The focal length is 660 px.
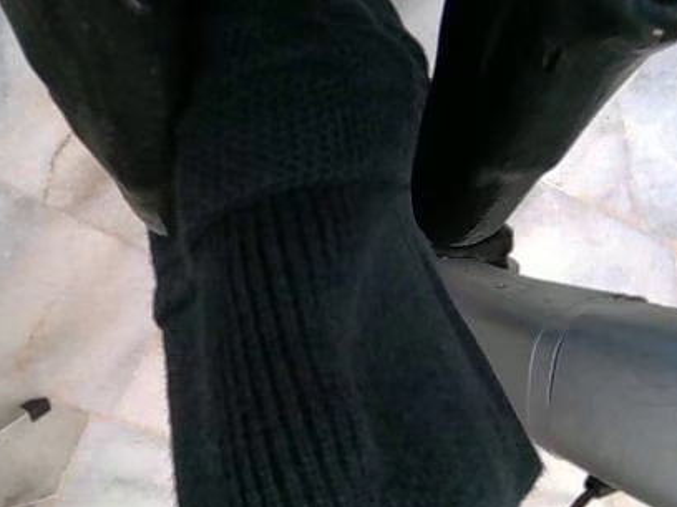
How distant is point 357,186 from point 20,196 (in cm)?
84.7

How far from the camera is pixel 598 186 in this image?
35.73 inches

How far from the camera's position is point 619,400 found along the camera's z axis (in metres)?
0.301

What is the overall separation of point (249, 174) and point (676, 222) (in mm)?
992

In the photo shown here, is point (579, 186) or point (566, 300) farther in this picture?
point (579, 186)

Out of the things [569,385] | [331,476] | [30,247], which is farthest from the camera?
[30,247]

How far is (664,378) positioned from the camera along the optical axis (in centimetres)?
29.0

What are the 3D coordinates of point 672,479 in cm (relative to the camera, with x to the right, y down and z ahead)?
(13.9, 9.4, 28.5)

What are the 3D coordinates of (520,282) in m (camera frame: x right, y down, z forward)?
(0.102, 0.016, 0.383)

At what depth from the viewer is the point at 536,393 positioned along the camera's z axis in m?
0.329

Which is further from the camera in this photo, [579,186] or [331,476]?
[579,186]

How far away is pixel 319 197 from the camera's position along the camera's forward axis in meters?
0.065

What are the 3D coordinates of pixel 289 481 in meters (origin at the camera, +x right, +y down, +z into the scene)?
(-0.004, 0.021, 0.060)

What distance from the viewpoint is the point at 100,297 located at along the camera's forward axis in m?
0.878

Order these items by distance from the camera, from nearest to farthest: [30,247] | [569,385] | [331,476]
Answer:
1. [331,476]
2. [569,385]
3. [30,247]

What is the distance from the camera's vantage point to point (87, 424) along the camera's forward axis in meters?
0.949

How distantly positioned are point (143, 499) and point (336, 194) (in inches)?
42.16

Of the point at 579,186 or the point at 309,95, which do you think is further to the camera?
the point at 579,186

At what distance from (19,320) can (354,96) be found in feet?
3.032

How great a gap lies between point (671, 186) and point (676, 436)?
2.371ft

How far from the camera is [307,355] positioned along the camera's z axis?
2.45 inches

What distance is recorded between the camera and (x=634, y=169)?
0.906 metres
